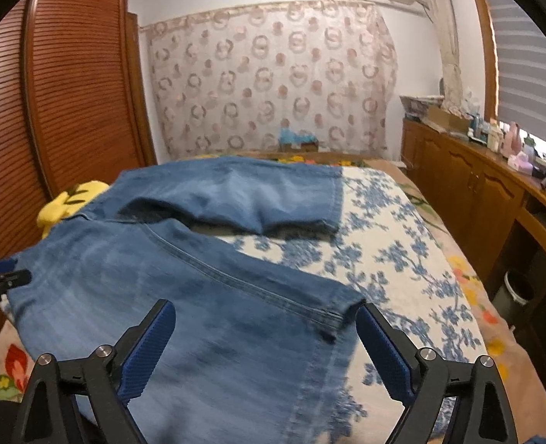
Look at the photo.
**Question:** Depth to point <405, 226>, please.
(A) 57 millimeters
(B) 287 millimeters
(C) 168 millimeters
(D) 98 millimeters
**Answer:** (B) 287 millimeters

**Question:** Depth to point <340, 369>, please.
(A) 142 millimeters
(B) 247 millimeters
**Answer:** (A) 142 millimeters

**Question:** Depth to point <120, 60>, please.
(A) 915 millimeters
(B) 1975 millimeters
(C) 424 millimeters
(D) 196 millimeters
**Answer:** (A) 915 millimeters

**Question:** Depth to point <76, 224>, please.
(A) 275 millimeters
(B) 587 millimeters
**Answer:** (A) 275 millimeters

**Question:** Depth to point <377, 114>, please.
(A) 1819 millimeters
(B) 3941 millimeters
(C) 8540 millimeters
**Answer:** (A) 1819 millimeters

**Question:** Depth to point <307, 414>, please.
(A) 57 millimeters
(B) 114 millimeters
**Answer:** (B) 114 millimeters

